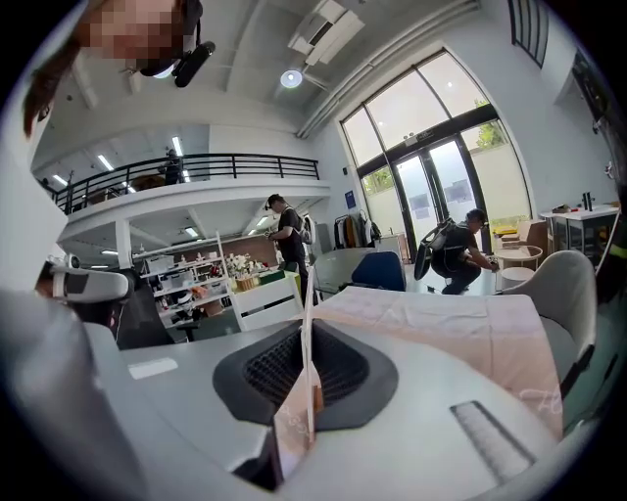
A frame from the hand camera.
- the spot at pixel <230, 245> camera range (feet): 21.7
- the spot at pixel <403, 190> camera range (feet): 9.8
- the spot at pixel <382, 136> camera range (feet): 9.8
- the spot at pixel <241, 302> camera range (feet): 2.3
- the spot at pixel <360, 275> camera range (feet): 3.7
